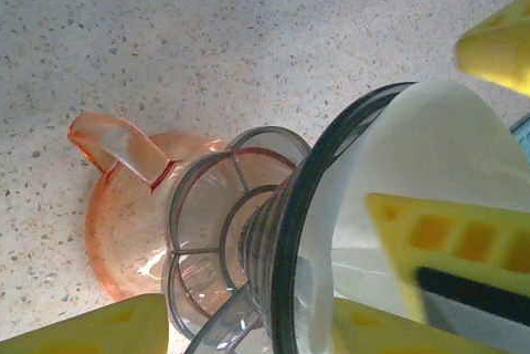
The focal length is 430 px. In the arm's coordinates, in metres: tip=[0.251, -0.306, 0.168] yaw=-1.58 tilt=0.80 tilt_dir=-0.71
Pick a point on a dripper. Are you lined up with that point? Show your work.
Dripper: pixel (292, 261)
Where the gripper would land, going straight down: (240, 319)
Offset right in the image ≈ 0.008 m
Offset up in the image ≈ 0.013 m
Image right, in the arm's axes = (cos(yaw), sin(yaw)) = (cos(-1.58), sin(-1.58)) = (-0.009, -1.000)
Image up, in the arm's axes = (-sin(yaw), cos(yaw)) = (1.000, -0.009)
Move = offset right × image right + offset up × image up = 0.008 × (-0.009, -1.000) + 0.013 × (1.000, -0.009) = (0.013, -0.008) m
Goal = tip + move = (0.251, -0.306) + (0.013, -0.008) = (0.264, -0.314) m
Length of the move = √(0.013² + (-0.008)²) = 0.015 m
Lined up (within 0.02 m)? 0.015 < 0.02, so yes
